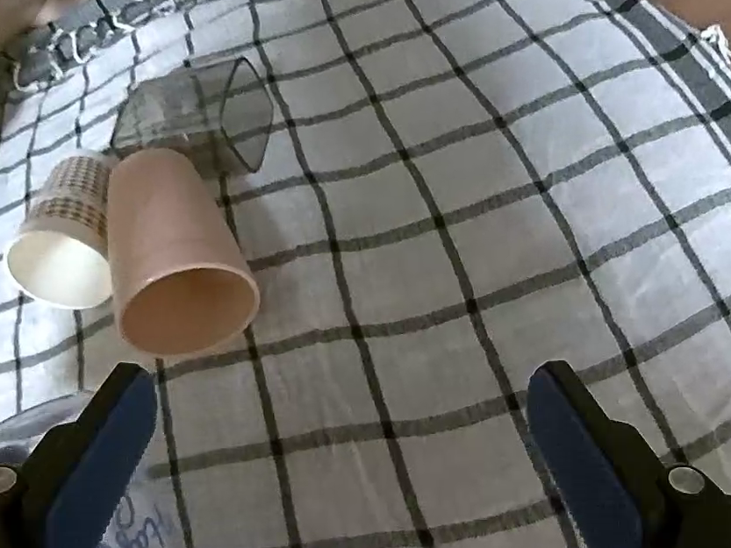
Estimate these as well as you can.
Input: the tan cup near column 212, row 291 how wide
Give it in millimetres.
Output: 63
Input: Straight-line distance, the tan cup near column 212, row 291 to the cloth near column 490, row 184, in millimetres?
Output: 163
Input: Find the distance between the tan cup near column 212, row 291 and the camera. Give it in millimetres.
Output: 288
